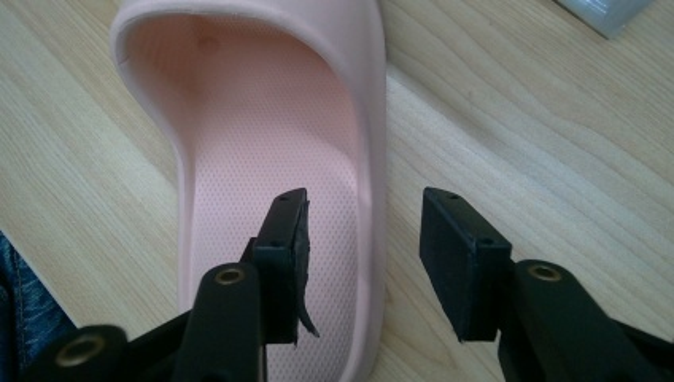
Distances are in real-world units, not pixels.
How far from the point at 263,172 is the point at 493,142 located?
0.367ft

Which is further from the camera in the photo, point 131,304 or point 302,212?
point 131,304

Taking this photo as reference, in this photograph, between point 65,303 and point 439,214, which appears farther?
point 65,303

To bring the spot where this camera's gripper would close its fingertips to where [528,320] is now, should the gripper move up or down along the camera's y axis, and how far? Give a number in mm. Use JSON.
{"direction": "down", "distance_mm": 16}

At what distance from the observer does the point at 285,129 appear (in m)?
0.157

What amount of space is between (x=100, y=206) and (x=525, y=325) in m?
0.198

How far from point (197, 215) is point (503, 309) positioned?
12.0 centimetres

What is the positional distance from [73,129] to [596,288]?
27.6 centimetres

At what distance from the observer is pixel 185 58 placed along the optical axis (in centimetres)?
15.1

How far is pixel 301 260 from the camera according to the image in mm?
81

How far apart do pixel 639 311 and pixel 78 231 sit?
27.2cm

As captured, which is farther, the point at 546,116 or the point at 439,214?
the point at 546,116

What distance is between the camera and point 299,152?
153mm

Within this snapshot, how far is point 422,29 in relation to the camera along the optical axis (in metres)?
0.182

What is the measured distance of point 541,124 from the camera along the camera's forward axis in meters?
0.169

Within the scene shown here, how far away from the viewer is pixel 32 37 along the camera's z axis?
20.2 centimetres

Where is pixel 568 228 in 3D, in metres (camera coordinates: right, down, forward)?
(0.108, 0.017, 0.159)

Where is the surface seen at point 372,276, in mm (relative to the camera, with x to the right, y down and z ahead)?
(15, 35, 141)

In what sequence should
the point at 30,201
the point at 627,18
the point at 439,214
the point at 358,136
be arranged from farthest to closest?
the point at 30,201, the point at 627,18, the point at 358,136, the point at 439,214

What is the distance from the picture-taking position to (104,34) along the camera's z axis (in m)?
0.199

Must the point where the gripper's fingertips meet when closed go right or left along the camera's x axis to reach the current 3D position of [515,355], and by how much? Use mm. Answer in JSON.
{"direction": "right", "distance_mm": 26}

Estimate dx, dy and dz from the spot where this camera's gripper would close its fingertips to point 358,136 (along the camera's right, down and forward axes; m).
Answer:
(0.000, -0.028, 0.024)

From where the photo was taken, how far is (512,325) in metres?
0.069

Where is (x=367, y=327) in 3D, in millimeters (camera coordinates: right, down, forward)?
(13, 54, 137)

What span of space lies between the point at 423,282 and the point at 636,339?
10.2 centimetres

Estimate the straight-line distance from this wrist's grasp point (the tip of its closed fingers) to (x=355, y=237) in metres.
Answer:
0.031

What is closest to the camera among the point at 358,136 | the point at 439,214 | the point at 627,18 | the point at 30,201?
the point at 439,214
